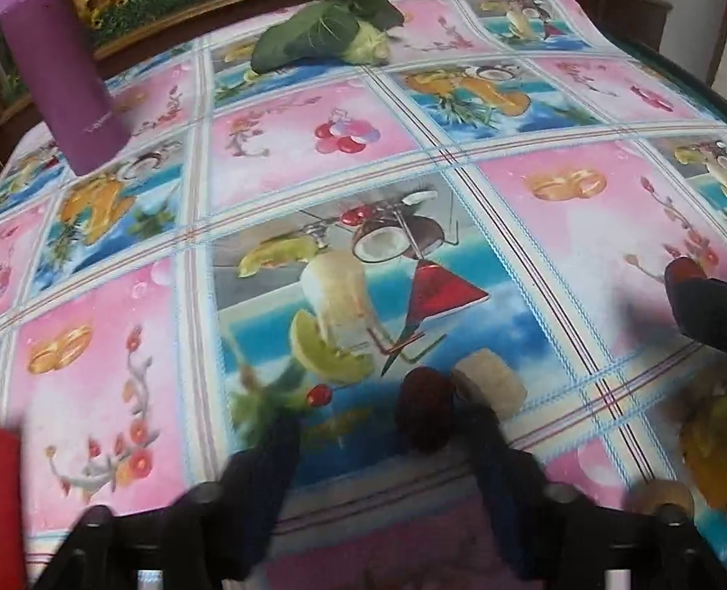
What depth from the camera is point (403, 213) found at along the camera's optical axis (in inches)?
7.05

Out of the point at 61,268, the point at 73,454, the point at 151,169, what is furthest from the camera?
the point at 151,169

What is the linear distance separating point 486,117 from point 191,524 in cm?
25.4

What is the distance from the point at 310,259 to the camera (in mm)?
169

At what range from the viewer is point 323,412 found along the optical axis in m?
0.129

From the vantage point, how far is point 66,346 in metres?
0.159

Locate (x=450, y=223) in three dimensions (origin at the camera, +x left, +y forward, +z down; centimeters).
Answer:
(-3.8, 17.2, -3.2)

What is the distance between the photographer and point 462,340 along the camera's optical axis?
0.455 feet

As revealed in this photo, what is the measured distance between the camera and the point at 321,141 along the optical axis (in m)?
0.224

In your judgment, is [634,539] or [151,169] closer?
[634,539]

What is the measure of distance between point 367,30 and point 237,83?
12.4 centimetres

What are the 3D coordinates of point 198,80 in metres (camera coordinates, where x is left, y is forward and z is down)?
(0.162, 0.321, -0.210)

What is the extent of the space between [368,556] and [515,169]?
7.42 inches

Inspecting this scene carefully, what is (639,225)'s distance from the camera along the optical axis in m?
0.163

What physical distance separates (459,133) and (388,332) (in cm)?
13.9

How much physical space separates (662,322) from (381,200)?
0.140 meters

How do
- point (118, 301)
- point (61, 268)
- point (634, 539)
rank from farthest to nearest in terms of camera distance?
point (61, 268)
point (118, 301)
point (634, 539)

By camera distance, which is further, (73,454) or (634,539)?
(73,454)

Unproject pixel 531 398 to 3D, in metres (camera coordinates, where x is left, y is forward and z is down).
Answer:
(-0.057, 0.123, 0.035)

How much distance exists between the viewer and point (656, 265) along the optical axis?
0.486 ft

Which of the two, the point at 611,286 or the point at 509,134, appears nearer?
the point at 611,286

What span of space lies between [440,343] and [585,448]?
0.064m

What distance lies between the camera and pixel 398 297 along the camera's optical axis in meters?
0.153
